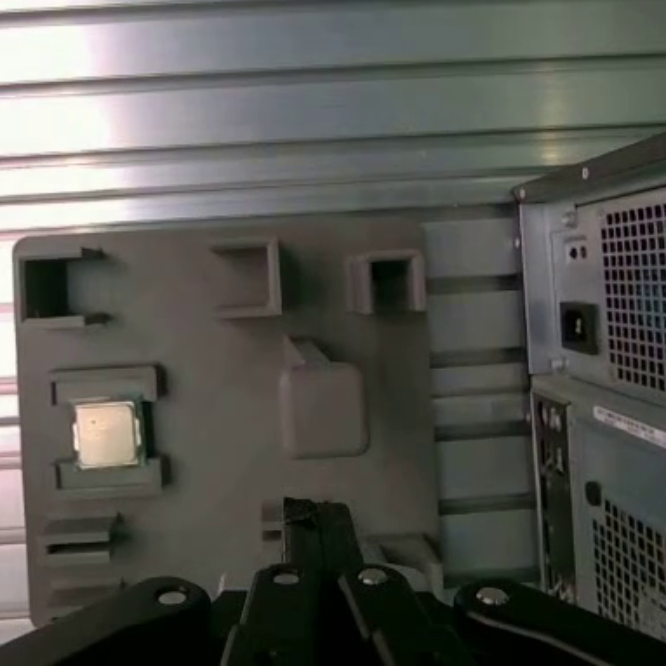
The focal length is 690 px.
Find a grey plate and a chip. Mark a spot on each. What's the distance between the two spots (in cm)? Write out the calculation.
Grey plate: at (226, 388), depth ≈ 36.6 cm
Chip: at (105, 432), depth ≈ 35.1 cm
Difference across the image ≈ 6.4 cm
Depth difference = 36.6 - 35.1 = 1.5 cm
Distance = sqrt(difference across the image^2 + depth difference^2) = sqrt(6.4^2 + 1.5^2) = 6.6 cm
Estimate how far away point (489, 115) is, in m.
0.38
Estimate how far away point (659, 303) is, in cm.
26.8
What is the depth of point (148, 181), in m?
0.38
